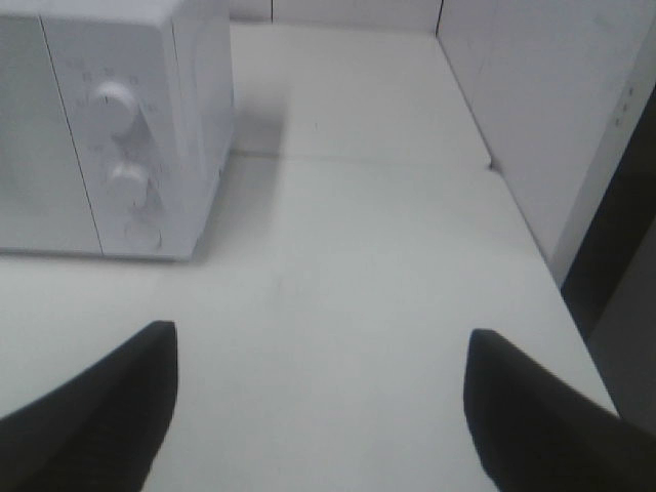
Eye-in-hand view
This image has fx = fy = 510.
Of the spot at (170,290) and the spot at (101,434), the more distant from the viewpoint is the spot at (170,290).
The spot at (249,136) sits 77.4 centimeters from the camera.
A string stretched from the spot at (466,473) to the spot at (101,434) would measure 37.4 centimeters.
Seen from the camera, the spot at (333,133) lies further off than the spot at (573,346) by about 29.8 centimeters.
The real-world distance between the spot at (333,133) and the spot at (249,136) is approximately 12.8 centimeters.
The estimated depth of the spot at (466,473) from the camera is 38.9 centimeters.
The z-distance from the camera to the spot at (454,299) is 53.3 centimeters.
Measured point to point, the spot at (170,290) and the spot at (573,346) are 39.8 centimeters apart.
